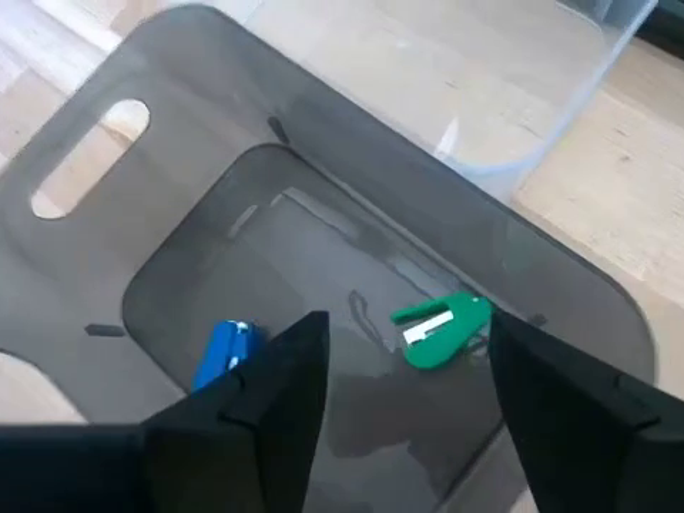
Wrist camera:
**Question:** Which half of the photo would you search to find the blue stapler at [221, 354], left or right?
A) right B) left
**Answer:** B

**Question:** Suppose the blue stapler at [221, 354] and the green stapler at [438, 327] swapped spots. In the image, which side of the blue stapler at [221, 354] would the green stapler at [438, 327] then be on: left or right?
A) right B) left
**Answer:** B

